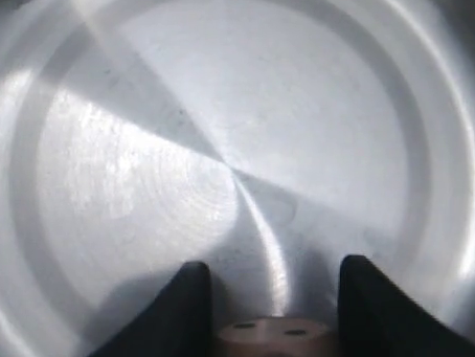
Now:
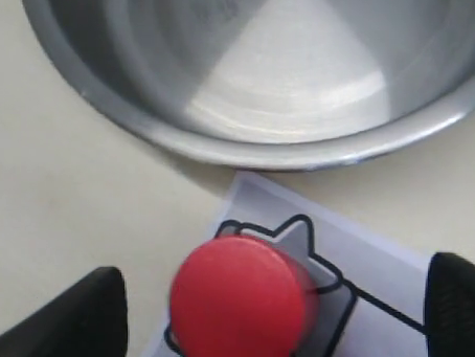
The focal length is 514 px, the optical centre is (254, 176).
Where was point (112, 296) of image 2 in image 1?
on the gripper
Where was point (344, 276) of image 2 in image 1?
out of view
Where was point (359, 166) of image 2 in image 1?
out of view
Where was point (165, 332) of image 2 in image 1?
out of view
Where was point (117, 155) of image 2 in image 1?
out of view
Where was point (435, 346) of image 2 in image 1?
on the gripper
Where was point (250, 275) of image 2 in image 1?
out of view
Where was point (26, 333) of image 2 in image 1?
on the gripper
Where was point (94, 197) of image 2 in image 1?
out of view
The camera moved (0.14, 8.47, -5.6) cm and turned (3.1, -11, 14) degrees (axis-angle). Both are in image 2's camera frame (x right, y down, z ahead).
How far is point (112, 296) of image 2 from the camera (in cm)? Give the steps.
Match in image 1: it moves with the camera, so can't triangulate
Depth ≈ 10.9 cm
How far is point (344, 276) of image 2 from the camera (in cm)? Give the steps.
Match in image 1: out of view, so can't triangulate
Depth ≈ 17.3 cm
